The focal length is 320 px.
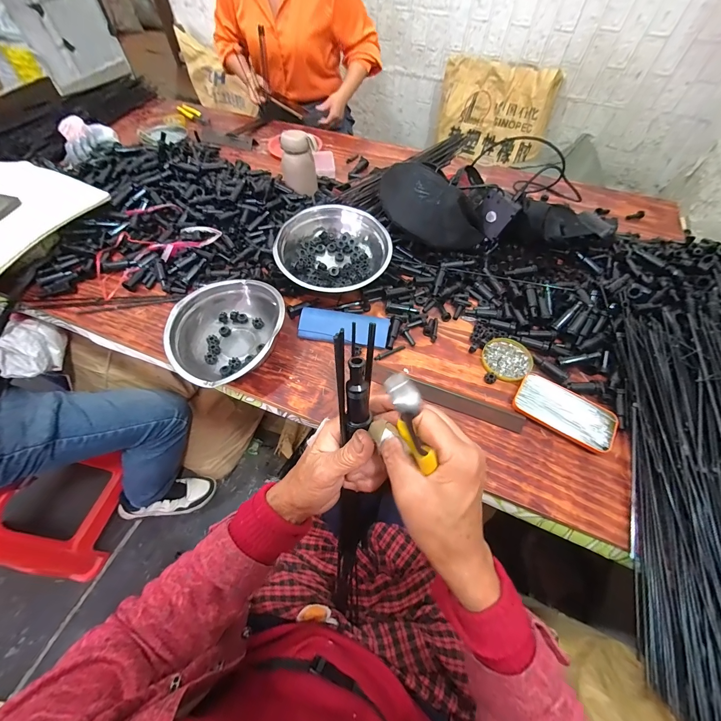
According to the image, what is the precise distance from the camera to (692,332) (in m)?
0.541

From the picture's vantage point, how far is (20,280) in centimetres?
65.3

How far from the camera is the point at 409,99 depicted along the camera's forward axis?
63.30 inches

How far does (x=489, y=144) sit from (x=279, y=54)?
92.9 centimetres

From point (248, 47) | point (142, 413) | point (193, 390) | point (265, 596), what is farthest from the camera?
point (248, 47)

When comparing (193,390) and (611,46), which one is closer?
(193,390)

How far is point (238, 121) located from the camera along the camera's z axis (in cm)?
113.9

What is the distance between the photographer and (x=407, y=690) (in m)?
0.430

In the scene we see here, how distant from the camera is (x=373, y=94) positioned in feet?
5.456

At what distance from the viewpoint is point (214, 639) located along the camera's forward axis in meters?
0.313

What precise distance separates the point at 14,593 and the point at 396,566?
4.134ft

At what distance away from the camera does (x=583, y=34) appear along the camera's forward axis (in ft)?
4.010

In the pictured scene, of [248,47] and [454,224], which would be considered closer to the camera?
[454,224]

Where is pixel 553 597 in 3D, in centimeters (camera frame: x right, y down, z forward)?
(57.7, 70.8, 95.7)

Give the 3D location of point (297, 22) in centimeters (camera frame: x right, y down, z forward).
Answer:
(-20.9, -112.6, 107.0)

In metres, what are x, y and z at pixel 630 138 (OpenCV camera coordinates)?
(1.179, -0.972, 1.405)

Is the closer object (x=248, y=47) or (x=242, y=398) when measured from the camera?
(x=242, y=398)

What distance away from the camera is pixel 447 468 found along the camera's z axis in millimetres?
234

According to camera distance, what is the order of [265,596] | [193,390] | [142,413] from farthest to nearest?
[193,390] → [142,413] → [265,596]

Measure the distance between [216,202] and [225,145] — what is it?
0.413 metres

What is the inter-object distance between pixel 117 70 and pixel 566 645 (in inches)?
78.96

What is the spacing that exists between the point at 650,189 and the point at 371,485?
2.071 metres

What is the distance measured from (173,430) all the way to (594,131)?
2032mm
